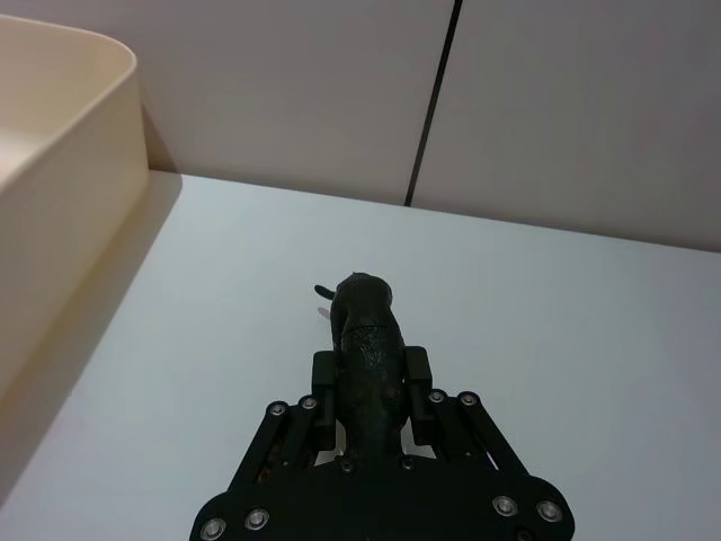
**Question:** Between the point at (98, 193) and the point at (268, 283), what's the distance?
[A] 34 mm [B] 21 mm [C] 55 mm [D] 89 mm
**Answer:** [D]

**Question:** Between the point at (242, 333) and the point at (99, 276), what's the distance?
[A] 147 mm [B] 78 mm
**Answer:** [B]

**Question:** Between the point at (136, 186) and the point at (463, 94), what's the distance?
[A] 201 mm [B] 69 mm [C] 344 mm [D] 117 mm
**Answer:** [A]

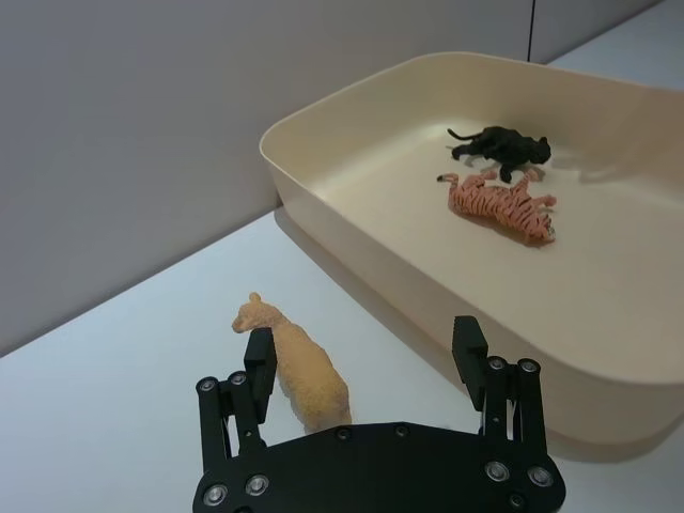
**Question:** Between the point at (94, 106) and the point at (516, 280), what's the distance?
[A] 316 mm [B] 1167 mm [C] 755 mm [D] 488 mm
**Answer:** [A]

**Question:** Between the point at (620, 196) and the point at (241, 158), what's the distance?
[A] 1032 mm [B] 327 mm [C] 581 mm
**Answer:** [B]

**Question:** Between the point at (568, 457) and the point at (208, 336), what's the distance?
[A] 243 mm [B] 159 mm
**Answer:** [A]

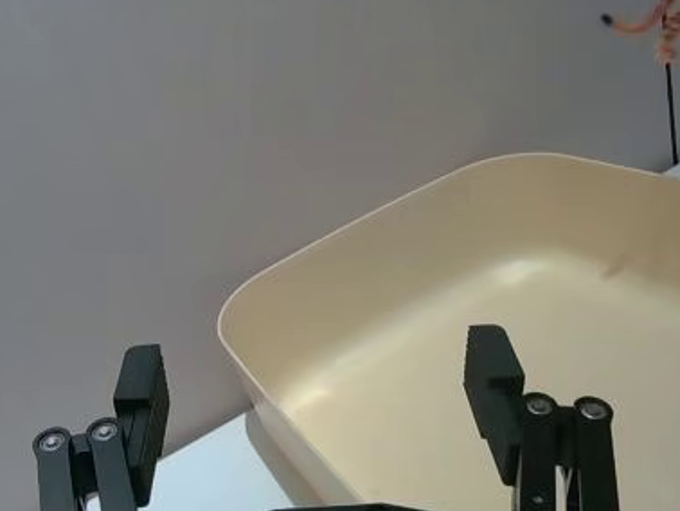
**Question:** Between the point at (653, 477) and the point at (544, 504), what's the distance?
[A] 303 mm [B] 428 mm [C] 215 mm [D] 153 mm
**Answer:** [C]

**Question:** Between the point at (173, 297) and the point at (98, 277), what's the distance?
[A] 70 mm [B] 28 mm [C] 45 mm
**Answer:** [C]

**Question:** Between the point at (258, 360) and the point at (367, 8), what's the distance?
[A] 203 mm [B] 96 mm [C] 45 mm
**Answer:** [A]

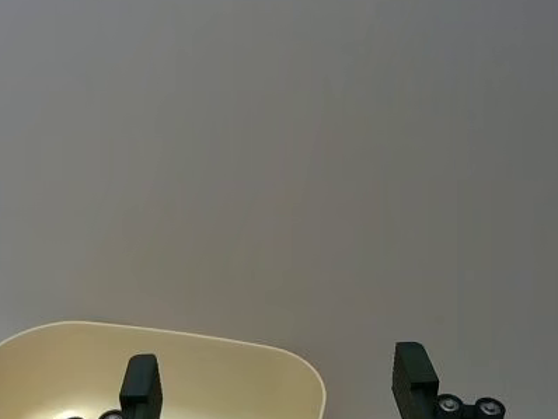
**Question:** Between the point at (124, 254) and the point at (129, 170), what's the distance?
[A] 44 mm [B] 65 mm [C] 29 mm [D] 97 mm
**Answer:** [B]

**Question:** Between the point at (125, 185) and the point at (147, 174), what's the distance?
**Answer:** 20 mm.

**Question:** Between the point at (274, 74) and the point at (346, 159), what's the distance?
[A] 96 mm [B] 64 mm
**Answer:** [B]

